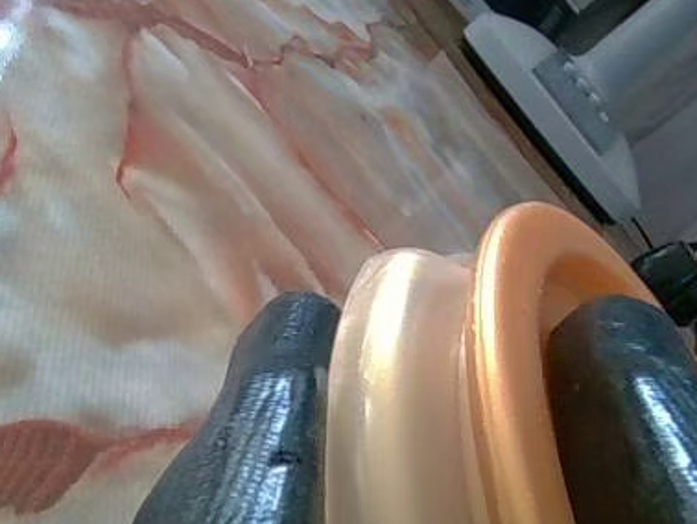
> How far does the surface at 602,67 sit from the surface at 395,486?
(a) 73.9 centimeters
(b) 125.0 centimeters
(a) 73.9 centimeters
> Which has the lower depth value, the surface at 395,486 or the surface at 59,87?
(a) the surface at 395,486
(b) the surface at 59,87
(a) the surface at 395,486
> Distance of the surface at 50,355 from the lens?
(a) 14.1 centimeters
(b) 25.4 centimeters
(a) 14.1 centimeters
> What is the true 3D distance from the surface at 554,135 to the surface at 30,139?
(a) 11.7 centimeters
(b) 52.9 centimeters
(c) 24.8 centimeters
(b) 52.9 centimeters
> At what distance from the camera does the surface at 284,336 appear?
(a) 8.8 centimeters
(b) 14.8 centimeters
(a) 8.8 centimeters
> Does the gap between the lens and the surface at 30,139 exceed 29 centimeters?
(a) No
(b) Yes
(a) No
